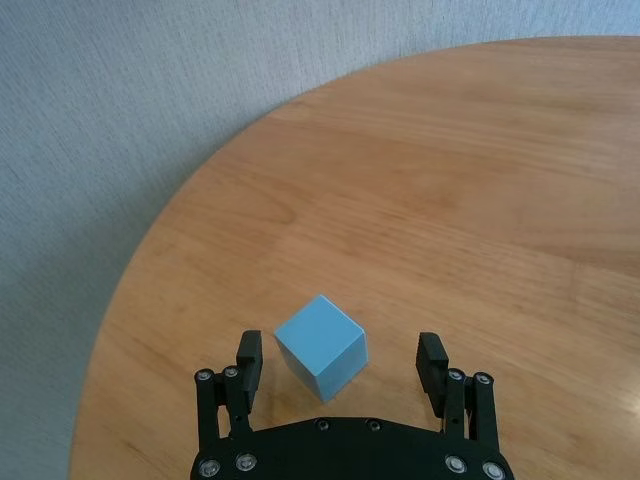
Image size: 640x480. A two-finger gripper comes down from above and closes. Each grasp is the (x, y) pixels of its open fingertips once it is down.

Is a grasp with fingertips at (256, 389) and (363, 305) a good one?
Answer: Yes

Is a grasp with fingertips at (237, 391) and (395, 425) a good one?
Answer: No

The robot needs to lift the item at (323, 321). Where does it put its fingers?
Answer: [[283, 395], [363, 321]]

